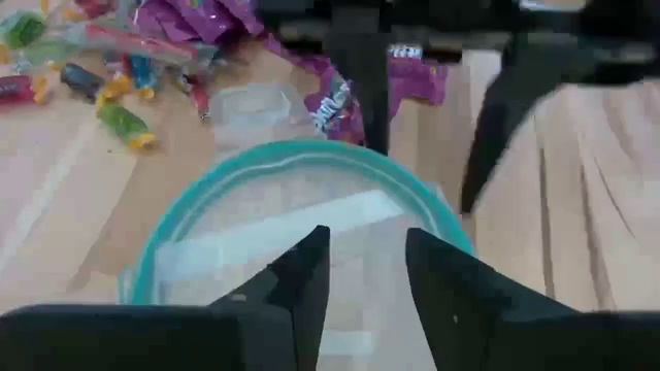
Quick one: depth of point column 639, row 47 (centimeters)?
Somewhere near 14.5 centimeters.
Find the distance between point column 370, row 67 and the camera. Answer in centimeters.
That's 16.6 centimeters.
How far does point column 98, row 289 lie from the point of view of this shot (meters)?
Roughly 0.162 meters from the viewpoint.
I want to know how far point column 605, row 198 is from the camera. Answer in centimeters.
I'd estimate 21.3 centimeters.
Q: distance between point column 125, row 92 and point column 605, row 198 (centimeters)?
roughly 31.7 centimeters
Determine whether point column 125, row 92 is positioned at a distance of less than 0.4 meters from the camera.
yes
